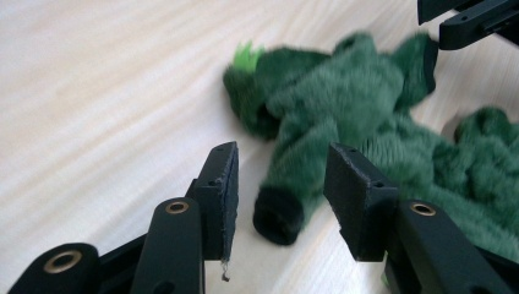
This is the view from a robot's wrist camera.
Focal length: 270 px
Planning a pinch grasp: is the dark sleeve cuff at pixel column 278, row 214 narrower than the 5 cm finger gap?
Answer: Yes
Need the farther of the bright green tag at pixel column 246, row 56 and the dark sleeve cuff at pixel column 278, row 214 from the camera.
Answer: The bright green tag
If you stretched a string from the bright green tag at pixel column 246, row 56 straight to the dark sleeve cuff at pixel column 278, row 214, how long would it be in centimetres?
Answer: 14.7 cm
